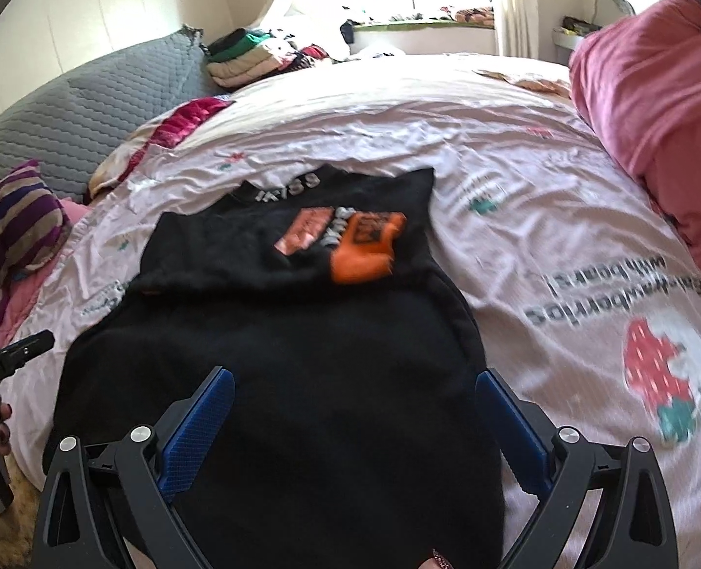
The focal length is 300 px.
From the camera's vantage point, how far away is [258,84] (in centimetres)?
136.6

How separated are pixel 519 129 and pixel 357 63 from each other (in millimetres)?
1199

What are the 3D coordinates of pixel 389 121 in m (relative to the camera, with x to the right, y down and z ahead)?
(0.075, -0.319, 0.522)

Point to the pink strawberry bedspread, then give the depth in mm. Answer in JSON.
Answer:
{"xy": [528, 173], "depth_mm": 326}

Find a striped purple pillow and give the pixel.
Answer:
(5, 240)

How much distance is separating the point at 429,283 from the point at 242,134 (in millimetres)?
636

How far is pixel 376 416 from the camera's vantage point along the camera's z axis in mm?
164

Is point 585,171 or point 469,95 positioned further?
point 469,95

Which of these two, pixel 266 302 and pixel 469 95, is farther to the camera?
pixel 469 95

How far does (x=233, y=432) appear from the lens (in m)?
0.171

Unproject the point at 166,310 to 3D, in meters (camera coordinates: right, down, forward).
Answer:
(-0.199, 0.027, 0.281)

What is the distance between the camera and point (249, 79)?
5.014 ft

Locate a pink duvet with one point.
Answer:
(665,113)

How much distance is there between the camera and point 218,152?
611 mm

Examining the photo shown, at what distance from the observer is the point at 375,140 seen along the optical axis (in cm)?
47.6

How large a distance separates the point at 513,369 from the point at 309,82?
1.306 m

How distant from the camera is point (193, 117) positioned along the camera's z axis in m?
0.940

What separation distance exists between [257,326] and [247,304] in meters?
0.031

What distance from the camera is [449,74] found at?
32.28 inches

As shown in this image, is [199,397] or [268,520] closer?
[199,397]
